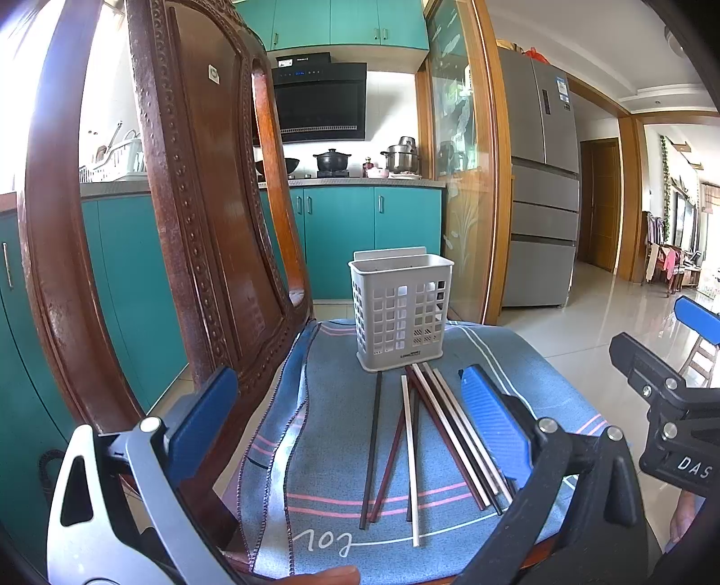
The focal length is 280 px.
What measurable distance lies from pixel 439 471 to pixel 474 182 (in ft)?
4.20

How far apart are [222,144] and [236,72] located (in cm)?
13.6

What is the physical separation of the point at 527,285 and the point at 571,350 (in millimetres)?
557

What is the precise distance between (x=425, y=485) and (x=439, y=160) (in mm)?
1802

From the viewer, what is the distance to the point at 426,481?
20.6 centimetres

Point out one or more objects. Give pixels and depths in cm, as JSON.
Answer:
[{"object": "blue striped cloth", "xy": [333, 432], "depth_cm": 27.7}, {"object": "grey perforated utensil basket", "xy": [402, 311], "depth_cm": 36.2}]

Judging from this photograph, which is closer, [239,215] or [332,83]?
[239,215]

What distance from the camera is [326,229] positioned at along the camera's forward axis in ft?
5.24

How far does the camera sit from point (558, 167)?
1.28m

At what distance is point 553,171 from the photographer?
1.30 meters

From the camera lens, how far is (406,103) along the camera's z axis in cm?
177.6

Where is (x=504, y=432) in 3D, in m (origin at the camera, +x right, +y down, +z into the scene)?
(0.050, 0.045, 0.070)

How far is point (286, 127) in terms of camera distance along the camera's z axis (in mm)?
1724

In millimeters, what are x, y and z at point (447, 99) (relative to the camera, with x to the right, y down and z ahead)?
(607, -1171, 1306)

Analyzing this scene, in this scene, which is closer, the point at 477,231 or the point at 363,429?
the point at 363,429

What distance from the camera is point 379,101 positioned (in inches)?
69.75

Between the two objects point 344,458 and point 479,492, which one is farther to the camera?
point 344,458

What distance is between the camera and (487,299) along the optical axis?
1098 millimetres
